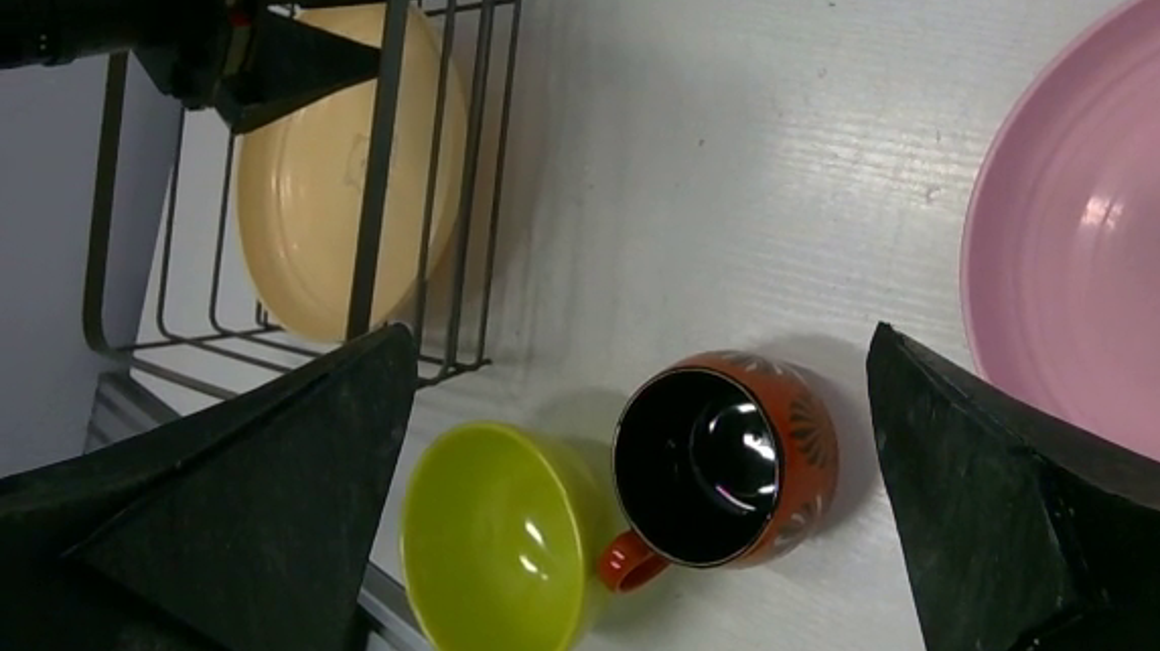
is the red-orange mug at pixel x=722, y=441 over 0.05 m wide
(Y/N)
Y
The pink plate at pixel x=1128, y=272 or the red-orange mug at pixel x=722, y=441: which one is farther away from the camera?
the red-orange mug
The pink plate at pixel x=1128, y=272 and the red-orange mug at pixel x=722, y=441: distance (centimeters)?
16.5 cm
